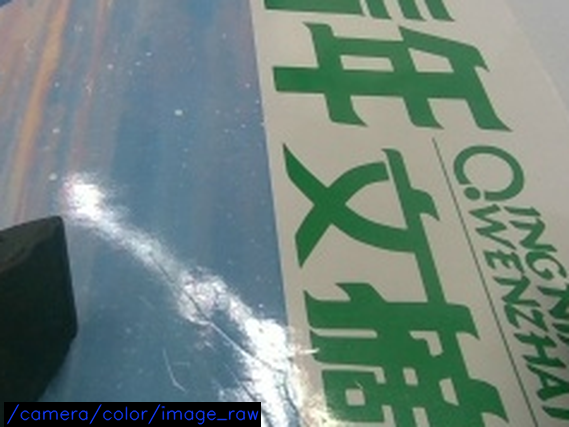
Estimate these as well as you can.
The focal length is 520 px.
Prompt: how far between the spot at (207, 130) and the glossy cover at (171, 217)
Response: 2.5 cm

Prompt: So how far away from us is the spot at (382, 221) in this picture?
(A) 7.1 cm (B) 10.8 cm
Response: B

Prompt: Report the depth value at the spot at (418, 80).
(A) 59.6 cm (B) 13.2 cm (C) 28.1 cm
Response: B

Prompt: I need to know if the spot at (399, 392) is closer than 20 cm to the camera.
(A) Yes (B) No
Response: A

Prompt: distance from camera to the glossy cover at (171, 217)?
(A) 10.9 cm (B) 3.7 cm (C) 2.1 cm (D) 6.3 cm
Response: A

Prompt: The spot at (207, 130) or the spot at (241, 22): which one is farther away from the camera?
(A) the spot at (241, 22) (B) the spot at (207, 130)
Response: A

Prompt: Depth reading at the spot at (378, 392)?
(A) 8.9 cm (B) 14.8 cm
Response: A

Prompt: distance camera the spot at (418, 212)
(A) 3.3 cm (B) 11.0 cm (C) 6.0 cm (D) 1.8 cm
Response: B

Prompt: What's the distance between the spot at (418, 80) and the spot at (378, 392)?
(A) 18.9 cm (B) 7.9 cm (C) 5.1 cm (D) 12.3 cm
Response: B

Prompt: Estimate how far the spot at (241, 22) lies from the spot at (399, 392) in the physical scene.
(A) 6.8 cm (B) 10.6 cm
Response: B

